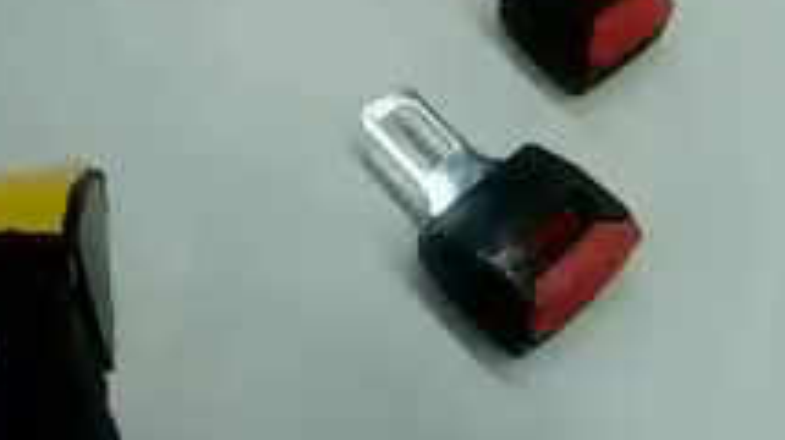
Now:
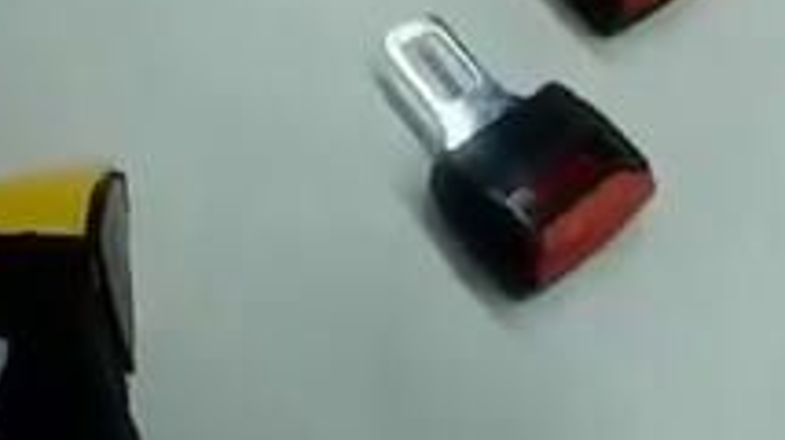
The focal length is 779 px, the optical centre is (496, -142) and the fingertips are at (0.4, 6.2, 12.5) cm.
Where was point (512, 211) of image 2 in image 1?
[500, 270]
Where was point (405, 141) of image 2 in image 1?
[390, 211]
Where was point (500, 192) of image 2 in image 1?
[487, 252]
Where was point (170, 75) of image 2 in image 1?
[152, 161]
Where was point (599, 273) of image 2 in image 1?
[593, 324]
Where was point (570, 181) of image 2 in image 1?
[555, 235]
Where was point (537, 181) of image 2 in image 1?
[523, 238]
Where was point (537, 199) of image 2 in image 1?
[524, 256]
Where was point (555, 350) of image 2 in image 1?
[554, 402]
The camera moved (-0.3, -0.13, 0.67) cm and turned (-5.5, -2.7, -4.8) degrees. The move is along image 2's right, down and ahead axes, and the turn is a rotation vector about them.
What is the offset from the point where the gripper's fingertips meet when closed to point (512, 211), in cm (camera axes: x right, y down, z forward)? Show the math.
In image 1: (500, 270)
Lens distortion: too large to triangulate
Depth by eye ≈ 19.7 cm
Right of the camera ≈ 0.4 cm
Down from the camera ≈ 9.6 cm
From the fingertips = (right, down, depth) - fingertips = (0.4, 9.6, 19.7) - (0.4, 6.2, 12.5) = (0.0, 3.4, 7.2) cm
Is that point where the fingertips would close? no
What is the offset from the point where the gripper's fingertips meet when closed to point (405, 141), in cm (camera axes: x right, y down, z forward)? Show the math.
In image 1: (390, 211)
Lens distortion: too large to triangulate
Depth by eye ≈ 23.2 cm
Right of the camera ≈ -2.9 cm
Down from the camera ≈ 8.9 cm
From the fingertips = (right, down, depth) - fingertips = (-2.9, 8.9, 23.2) - (0.4, 6.2, 12.5) = (-3.3, 2.7, 10.7) cm
Is that point where the fingertips would close? no
